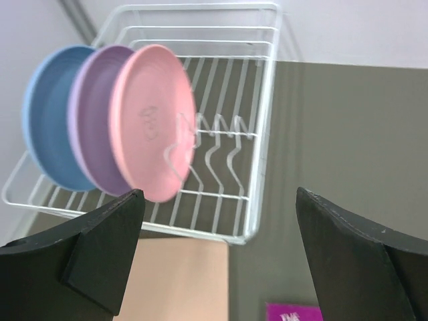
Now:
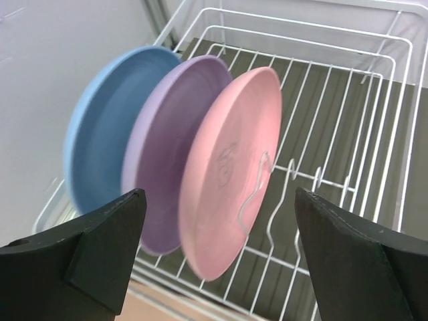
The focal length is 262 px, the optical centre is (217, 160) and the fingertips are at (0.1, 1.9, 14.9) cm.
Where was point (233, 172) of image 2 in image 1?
[160, 130]
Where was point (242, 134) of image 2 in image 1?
[160, 100]
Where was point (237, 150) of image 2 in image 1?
[159, 112]
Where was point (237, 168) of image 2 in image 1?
[164, 127]
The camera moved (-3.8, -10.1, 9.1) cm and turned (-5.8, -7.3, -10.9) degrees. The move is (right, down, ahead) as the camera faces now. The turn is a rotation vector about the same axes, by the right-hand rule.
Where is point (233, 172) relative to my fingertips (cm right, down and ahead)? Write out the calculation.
In image 1: (160, 130)
Lens distortion: small
Corrected for the turn = (160, 130) rotated by (5.8, 7.3, 10.9) degrees = (202, 96)
Disparity in y = 96 − 172 = -76 px
Pixels from centre = 96 − 160 = -64 px
Depth = (focal length × move down − pixels from centre × move ahead) / disparity = (262 × (-10.1) − (-64) × 9.1) / (-76) = (-2646.2 − (-582.4)) / (-76) = -2063.8 / (-76) = 27.2 cm
Right of the camera = (x − centre x) × depth / focal length = (233 − 217) × 27.2 / 262 = 1.7 cm
Down from the camera = (y − centre y) × depth / focal length = (172 − 160) × 27.2 / 262 = 1.2 cm
From the fingertips = (right, down, depth) − fingertips = (1.7, 1.2, 27.2) − (0.1, 1.9, 14.9) = (1.6, -0.7, 12.3) cm
Would the fingertips close on that exact spot? no
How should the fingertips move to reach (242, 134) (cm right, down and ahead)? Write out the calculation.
In image 1: (160, 100)
Lens distortion: small
Corrected for the turn = (160, 100) rotated by (5.8, 7.3, 10.9) degrees = (208, 66)
Disparity in y = 66 − 134 = -68 px
Pixels from centre = 66 − 160 = -94 px
Depth = (focal length × move down − pixels from centre × move ahead) / disparity = (262 × (-10.1) − (-94) × 9.1) / (-68) = (-2646.2 − (-855.4)) / (-68) = -1790.8 / (-68) = 26.3 cm
Right of the camera = (x − centre x) × depth / focal length = (242 − 217) × 26.3 / 262 = 2.5 cm
Down from the camera = (y − centre y) × depth / focal length = (134 − 160) × 26.3 / 262 = -2.6 cm
From the fingertips = (right, down, depth) − fingertips = (2.5, -2.6, 26.3) − (0.1, 1.9, 14.9) = (2.4, -4.5, 11.4) cm
Would the fingertips close on that exact spot? no
